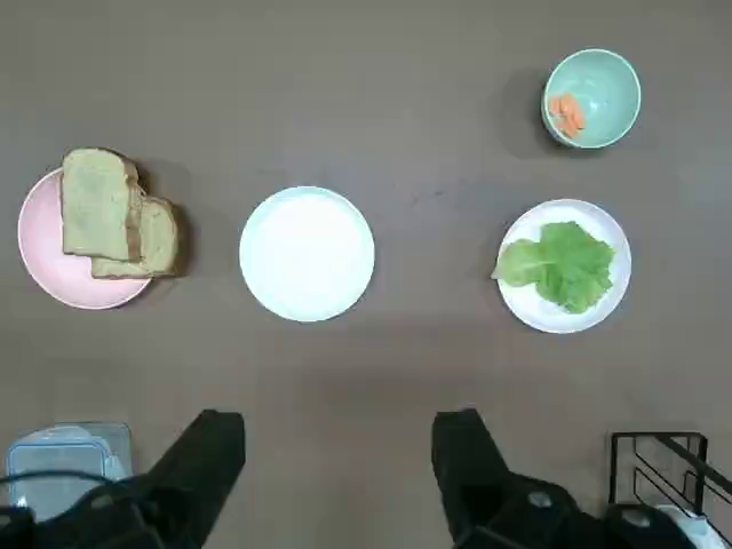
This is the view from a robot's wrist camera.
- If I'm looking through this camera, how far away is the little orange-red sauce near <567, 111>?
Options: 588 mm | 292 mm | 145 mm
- 588 mm
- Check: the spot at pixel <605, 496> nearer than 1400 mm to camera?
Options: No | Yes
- Yes
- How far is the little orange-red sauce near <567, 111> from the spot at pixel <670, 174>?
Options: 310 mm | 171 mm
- 171 mm
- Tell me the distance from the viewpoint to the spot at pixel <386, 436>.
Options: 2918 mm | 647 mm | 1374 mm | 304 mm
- 647 mm
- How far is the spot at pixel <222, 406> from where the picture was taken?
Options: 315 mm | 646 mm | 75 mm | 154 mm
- 646 mm
